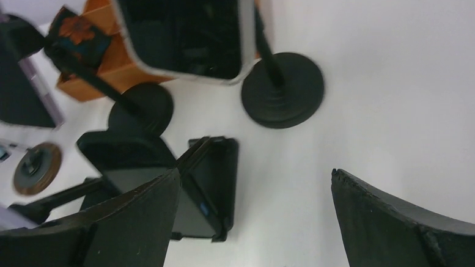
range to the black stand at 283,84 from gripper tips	211 mm
